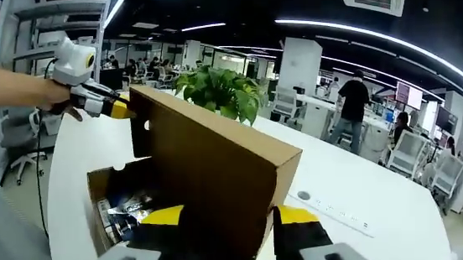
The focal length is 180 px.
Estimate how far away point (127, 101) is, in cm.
28.0
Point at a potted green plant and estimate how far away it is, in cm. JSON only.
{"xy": [222, 91], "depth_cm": 63.5}
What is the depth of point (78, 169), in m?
0.37
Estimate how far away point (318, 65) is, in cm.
503.6
